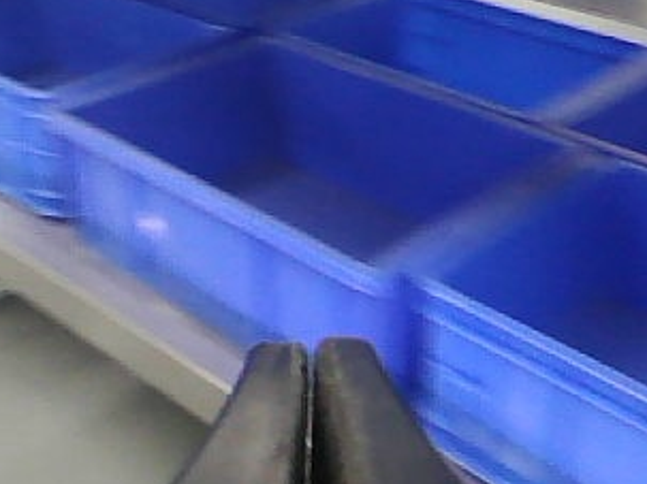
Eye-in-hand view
viewer distance to the blue bin at (265, 158): 132.6 cm
the surface at (250, 446) camera distance: 9.3 cm
nearest to cam (the surface at (265, 131)|the surface at (443, 276)): The surface at (443, 276)
range to the surface at (481, 308): 80.2 cm
deeper of the surface at (206, 361) and the surface at (259, 412): The surface at (206, 361)
estimated depth of the surface at (191, 201): 98.1 cm
